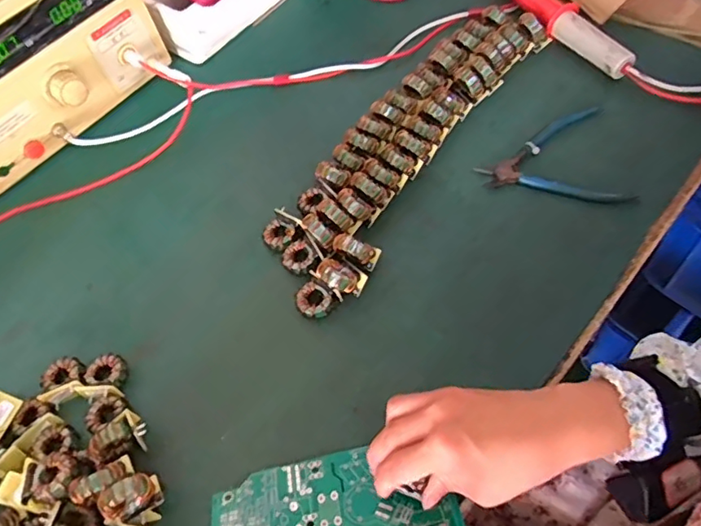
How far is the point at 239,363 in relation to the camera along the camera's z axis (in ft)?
1.577

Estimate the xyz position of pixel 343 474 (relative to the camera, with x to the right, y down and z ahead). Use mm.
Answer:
(-6, 160, 409)

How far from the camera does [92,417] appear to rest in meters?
0.448

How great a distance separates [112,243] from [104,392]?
0.553 ft

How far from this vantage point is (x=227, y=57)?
0.723 m

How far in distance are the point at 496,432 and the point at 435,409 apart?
40 mm

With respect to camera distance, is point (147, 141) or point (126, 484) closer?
point (126, 484)

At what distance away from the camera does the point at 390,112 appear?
574mm

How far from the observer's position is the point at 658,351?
1.249 feet

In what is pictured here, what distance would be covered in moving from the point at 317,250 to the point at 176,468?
8.64 inches

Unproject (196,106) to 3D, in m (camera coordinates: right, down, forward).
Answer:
(-0.177, -0.180, 0.619)

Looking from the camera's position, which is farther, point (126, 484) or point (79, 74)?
point (79, 74)

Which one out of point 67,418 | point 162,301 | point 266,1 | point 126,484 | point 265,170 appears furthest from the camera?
point 266,1

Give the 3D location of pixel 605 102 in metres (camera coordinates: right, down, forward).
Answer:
(0.267, -0.169, 0.567)

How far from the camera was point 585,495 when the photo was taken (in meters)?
0.492

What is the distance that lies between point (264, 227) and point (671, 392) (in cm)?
37.2

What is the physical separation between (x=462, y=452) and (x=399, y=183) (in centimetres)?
29.6

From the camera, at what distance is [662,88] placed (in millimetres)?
567

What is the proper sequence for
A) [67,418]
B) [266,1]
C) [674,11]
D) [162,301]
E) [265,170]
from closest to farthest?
[67,418] → [162,301] → [265,170] → [674,11] → [266,1]

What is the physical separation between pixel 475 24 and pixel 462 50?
0.141ft

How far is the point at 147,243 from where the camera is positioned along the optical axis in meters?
0.551

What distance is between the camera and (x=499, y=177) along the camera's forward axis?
21.30 inches

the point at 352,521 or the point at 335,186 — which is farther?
the point at 335,186
